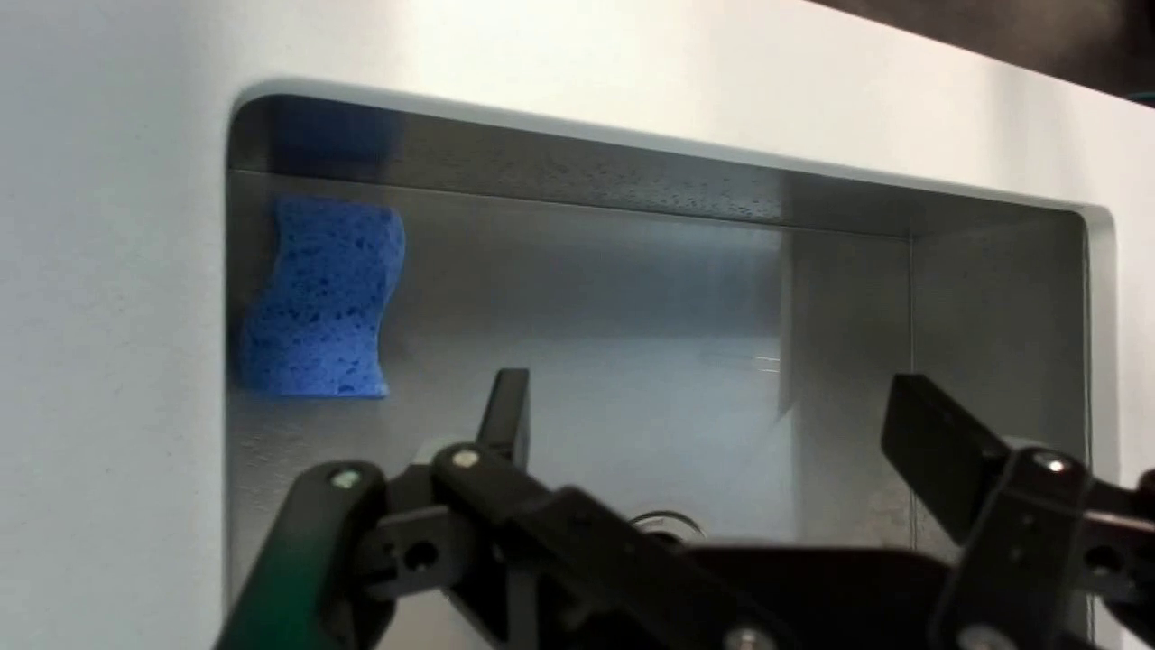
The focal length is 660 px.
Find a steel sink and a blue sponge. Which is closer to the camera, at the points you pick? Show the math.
Steel sink: pixel (577, 272), depth ≈ 47.2 cm
Blue sponge: pixel (324, 302), depth ≈ 37.2 cm
Compare the depths: 37.2 < 47.2
Closer: blue sponge
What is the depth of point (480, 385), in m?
0.437
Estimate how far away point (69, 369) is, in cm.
19.5
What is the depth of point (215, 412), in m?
0.212
